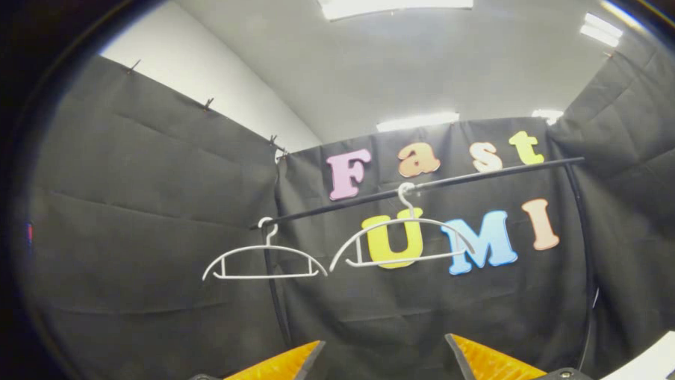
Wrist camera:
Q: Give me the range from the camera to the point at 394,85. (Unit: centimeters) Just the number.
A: 246.6
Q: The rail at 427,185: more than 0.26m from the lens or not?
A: yes
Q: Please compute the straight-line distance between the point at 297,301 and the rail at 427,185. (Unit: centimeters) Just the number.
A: 94.7
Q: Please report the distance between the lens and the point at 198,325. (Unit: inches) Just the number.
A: 26.1
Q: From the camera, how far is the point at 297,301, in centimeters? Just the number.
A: 107.8
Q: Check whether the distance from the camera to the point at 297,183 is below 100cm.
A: no
